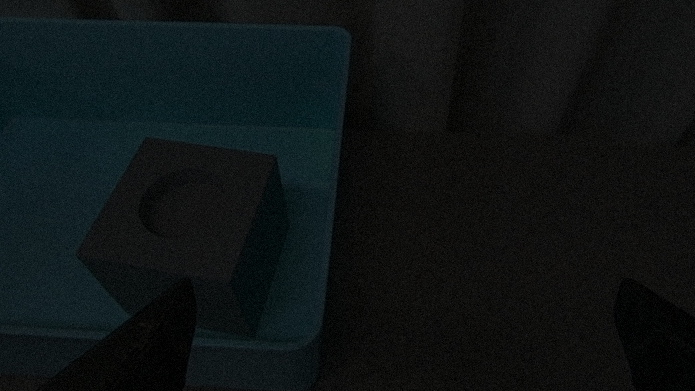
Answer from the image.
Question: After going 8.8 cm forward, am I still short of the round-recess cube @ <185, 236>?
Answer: Yes

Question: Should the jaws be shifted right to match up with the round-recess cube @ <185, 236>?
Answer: No

